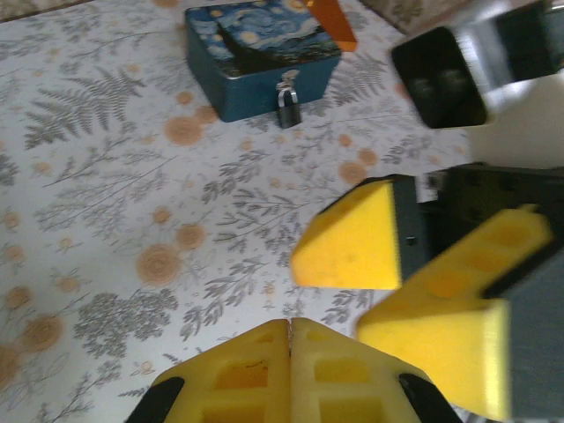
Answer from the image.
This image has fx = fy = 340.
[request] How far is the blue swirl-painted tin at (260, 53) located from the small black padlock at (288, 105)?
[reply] roughly 7.1 centimeters
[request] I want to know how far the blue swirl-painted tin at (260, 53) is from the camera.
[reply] roughly 40.8 centimeters
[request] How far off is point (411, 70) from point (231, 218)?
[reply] roughly 26.7 centimeters
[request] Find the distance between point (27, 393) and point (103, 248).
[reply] roughly 12.7 centimeters
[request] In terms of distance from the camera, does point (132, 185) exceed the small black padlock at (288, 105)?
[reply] no
